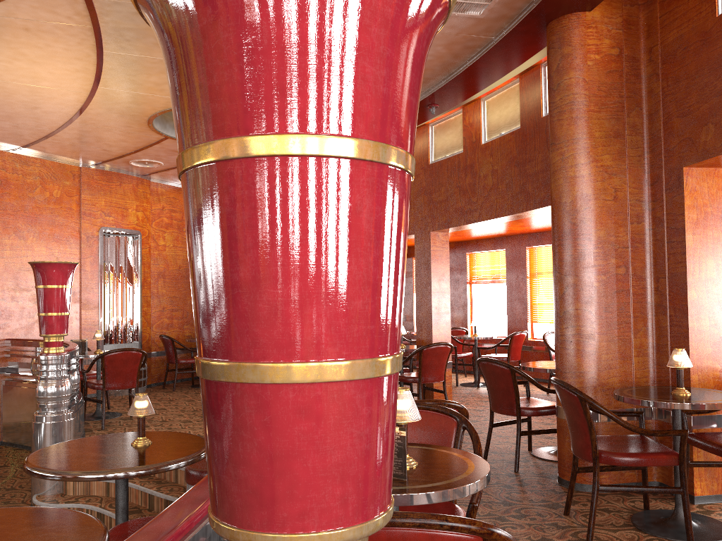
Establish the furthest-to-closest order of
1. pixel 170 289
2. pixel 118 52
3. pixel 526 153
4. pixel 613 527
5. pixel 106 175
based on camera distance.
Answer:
1. pixel 170 289
2. pixel 106 175
3. pixel 526 153
4. pixel 118 52
5. pixel 613 527

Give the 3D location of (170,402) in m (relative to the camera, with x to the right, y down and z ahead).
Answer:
(-2.43, 1.58, 7.98)

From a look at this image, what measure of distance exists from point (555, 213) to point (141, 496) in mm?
3682

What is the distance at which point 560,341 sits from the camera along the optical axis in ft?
13.8

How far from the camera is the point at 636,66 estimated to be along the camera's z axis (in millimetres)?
4188

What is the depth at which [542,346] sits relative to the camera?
937cm

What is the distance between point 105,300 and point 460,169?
5.43m

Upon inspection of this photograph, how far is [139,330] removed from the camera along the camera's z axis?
9.24 metres

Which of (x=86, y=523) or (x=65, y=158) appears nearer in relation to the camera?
(x=86, y=523)

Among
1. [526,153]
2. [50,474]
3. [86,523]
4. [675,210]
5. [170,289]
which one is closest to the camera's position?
[86,523]

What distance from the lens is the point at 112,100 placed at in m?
5.95

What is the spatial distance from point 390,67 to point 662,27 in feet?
13.5

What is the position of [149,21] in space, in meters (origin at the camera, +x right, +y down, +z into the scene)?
(-0.24, -0.30, 0.72)

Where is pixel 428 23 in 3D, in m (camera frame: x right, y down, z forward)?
(0.08, -0.29, 0.71)

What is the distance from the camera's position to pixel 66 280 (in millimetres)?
5206

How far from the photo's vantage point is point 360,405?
658 mm

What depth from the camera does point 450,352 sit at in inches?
263

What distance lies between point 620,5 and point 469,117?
8.13 ft

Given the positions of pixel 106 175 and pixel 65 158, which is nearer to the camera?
pixel 65 158

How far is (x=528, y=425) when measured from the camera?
16.9 feet

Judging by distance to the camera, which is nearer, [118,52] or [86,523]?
[86,523]

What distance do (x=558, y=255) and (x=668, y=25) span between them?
160 centimetres

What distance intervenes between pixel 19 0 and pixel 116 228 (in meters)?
5.20
